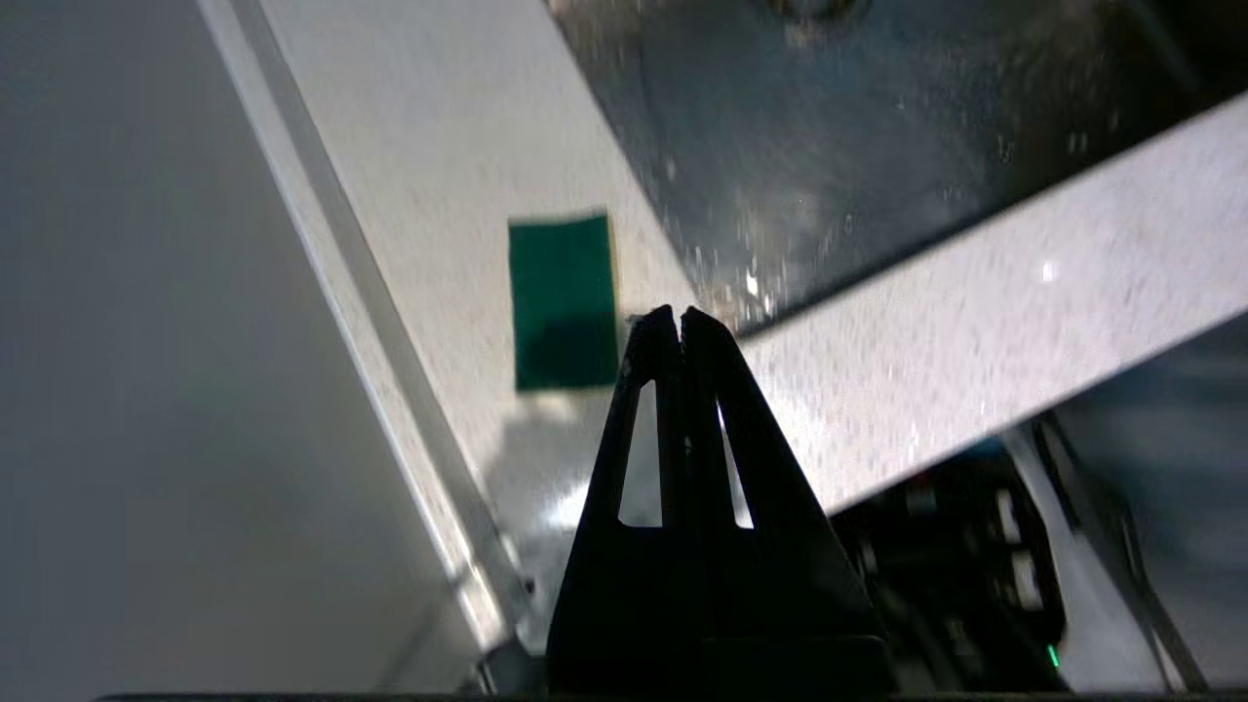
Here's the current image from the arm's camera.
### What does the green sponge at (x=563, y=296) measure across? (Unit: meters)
about 0.054 meters

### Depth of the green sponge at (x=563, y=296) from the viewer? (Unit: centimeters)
about 32.8 centimeters

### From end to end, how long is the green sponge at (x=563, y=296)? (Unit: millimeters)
about 87 millimeters

